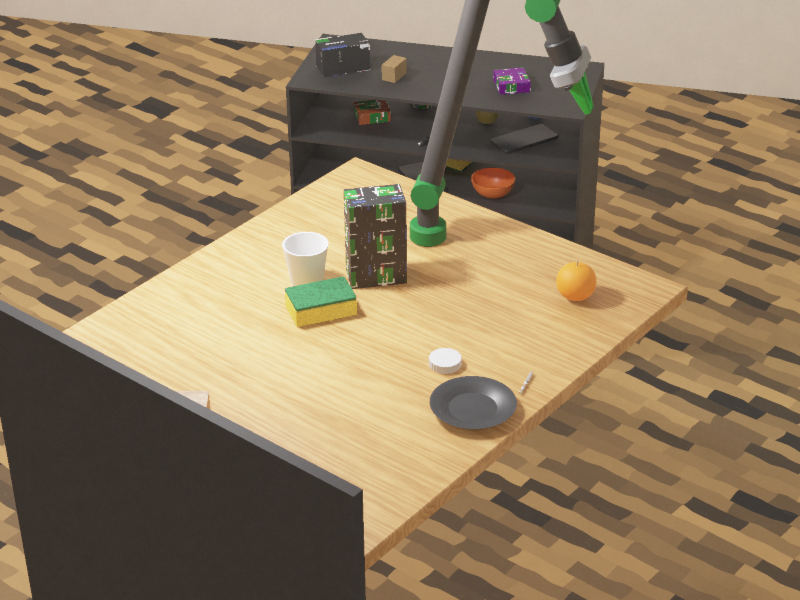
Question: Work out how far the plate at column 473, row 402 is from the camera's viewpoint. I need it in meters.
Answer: 2.74

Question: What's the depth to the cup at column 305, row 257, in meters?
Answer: 2.96

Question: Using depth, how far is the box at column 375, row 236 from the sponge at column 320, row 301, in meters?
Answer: 0.16

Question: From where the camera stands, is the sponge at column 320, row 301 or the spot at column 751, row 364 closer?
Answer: sponge at column 320, row 301

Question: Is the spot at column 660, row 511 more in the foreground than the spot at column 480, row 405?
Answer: nope

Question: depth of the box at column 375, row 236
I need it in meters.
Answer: 2.97

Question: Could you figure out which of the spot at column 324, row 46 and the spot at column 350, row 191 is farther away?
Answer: spot at column 324, row 46

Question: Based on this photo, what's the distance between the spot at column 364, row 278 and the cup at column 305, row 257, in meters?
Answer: 0.12

